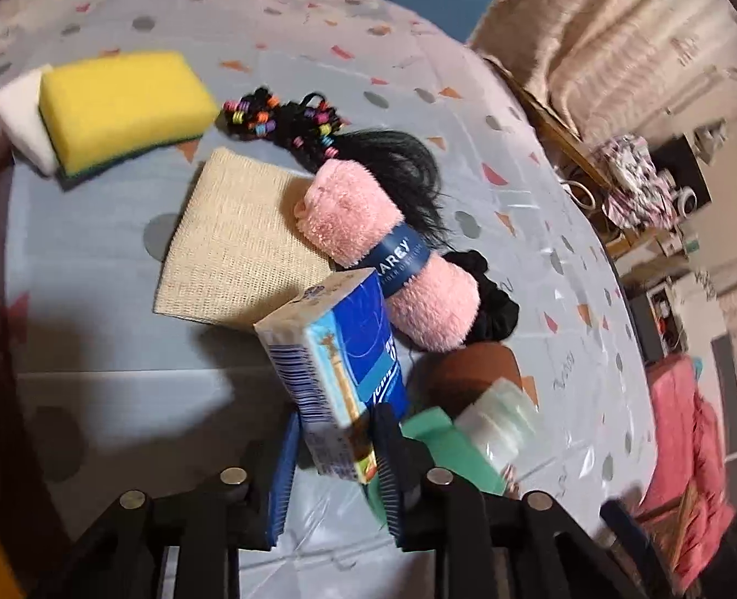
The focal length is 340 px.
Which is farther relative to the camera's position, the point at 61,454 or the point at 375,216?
the point at 375,216

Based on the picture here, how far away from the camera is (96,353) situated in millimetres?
107

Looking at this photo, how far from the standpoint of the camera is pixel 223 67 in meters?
0.229

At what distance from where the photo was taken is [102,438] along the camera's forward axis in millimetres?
95

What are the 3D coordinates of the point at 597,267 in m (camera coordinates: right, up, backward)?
(0.390, 0.060, -0.472)

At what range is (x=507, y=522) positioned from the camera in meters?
0.061

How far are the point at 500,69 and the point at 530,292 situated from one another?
3.075ft

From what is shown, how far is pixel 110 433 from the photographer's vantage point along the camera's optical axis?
0.098 meters

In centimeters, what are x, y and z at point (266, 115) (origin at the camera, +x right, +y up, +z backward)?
(-6.3, 12.1, -18.9)

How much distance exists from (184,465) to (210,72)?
11.56 inches

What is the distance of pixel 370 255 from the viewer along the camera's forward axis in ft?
0.574

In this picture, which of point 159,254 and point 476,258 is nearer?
point 159,254

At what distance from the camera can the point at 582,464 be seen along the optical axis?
248 mm

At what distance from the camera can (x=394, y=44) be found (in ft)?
1.338

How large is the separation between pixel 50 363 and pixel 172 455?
0.227 feet

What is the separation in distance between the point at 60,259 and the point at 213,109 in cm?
12.5

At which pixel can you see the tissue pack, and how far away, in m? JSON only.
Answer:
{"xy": [337, 361], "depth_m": 0.105}

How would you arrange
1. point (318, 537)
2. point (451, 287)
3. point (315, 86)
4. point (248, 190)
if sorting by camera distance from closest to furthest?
1. point (318, 537)
2. point (248, 190)
3. point (451, 287)
4. point (315, 86)
